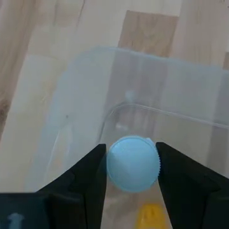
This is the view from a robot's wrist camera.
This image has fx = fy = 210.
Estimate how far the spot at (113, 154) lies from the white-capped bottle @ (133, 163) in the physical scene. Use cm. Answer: About 1.0 centimeters.
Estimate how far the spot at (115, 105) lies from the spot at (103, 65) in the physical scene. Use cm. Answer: About 3.9 centimeters.
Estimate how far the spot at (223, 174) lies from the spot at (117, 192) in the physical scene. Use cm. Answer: About 8.3 centimeters.
